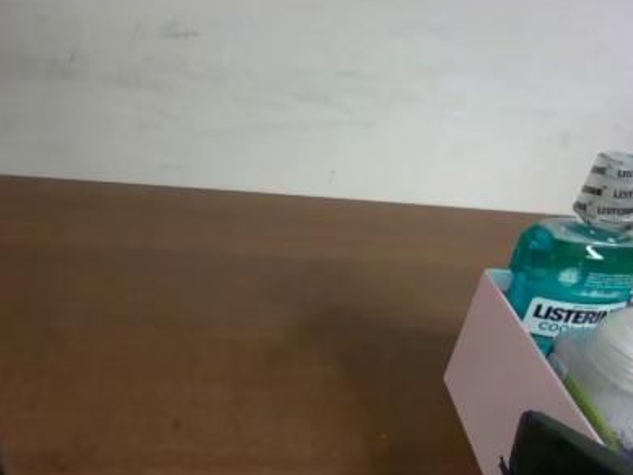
required lateral move for the teal mouthwash bottle ... Right
the teal mouthwash bottle ahead of fingertips along the tool axis ... 0.178 metres
